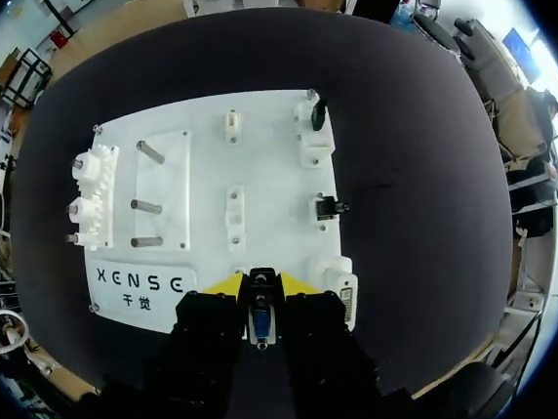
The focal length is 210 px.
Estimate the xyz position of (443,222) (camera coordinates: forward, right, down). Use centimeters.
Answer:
(20.5, 21.4, 1.9)

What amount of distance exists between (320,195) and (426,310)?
0.211 meters

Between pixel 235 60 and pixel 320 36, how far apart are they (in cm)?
13.8

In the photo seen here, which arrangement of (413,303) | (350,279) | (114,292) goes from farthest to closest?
(413,303) > (114,292) > (350,279)

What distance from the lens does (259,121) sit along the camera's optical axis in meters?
0.195

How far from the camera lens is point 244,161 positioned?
7.46 inches

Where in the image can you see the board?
(271, 168)

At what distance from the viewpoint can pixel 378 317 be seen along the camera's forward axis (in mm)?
189

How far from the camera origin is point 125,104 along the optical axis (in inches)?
7.76

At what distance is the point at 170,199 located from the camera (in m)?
0.176

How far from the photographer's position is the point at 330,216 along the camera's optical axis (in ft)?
0.562

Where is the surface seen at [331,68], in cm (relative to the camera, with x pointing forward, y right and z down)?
(21.7, 7.0, -18.2)

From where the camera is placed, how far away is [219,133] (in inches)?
7.53

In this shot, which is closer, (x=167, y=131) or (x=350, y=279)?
(x=350, y=279)

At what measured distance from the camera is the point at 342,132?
207mm

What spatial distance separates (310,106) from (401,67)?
21.8cm

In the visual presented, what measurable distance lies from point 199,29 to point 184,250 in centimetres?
33.1

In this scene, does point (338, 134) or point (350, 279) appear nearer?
point (350, 279)
